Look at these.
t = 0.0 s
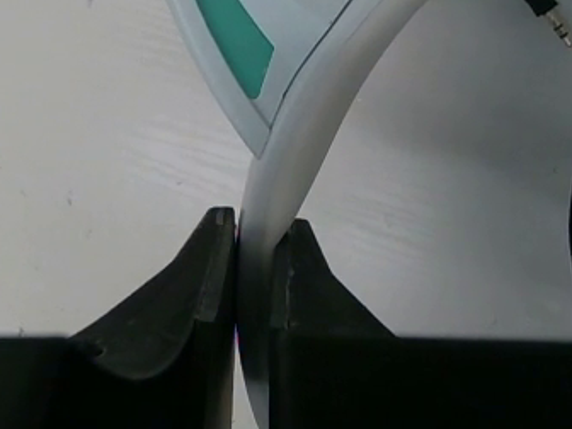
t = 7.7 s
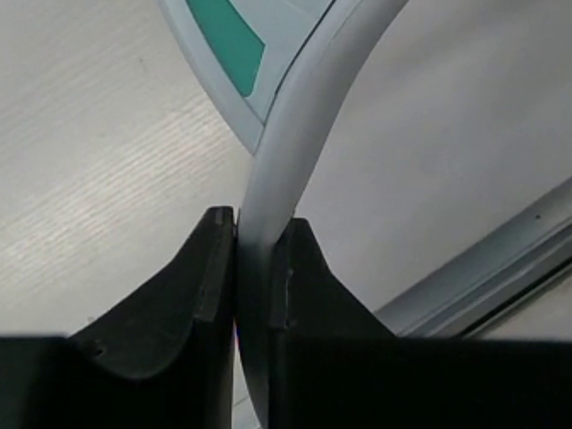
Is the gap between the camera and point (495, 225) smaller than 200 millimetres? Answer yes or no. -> No.
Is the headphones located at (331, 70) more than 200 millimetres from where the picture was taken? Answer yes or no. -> No.
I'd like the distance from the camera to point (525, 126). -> 365 millimetres.
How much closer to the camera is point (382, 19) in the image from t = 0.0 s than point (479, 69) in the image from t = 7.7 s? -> 248 millimetres.
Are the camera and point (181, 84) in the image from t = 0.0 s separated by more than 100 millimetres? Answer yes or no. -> Yes.
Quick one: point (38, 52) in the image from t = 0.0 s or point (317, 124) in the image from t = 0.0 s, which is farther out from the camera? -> Point (38, 52) in the image from t = 0.0 s.
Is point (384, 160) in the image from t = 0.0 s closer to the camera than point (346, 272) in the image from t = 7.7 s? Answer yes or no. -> Yes.
